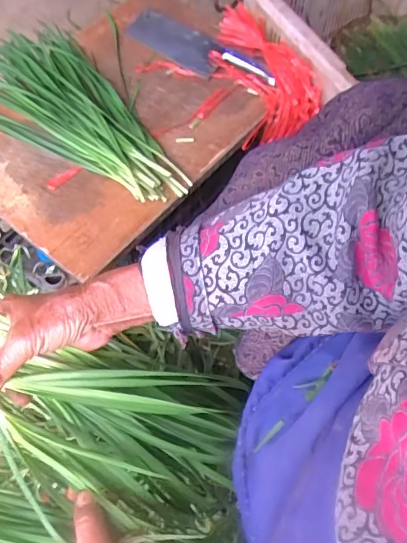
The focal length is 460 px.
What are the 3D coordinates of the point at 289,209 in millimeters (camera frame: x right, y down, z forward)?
(67, -47, 361)

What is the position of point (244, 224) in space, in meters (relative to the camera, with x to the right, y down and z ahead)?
(0.034, -0.038, 0.377)

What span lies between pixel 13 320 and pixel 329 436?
10.68 inches

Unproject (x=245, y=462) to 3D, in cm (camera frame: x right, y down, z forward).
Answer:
(3.7, 16.6, 38.8)

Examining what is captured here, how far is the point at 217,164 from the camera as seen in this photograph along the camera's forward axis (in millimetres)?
726

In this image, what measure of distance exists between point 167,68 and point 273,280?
1.879ft

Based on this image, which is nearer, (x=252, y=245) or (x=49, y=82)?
(x=252, y=245)

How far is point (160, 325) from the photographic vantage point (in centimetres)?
39.5

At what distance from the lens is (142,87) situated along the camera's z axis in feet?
2.601

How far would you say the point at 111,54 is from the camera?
82.5 cm

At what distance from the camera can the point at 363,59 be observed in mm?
1102

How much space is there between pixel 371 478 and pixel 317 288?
0.152 metres

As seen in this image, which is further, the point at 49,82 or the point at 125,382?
the point at 49,82

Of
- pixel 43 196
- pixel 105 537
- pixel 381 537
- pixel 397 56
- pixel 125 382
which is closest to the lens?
pixel 381 537

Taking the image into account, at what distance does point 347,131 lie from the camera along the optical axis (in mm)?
444

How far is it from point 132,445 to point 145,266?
0.545 ft

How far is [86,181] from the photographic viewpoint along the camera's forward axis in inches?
27.58

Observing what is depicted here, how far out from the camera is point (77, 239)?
65.4cm

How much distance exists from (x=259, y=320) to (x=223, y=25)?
0.635 m

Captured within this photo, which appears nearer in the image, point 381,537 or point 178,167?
point 381,537

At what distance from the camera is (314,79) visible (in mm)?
773

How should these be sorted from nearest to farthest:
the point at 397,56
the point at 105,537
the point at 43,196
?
the point at 105,537
the point at 43,196
the point at 397,56

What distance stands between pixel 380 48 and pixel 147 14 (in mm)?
573
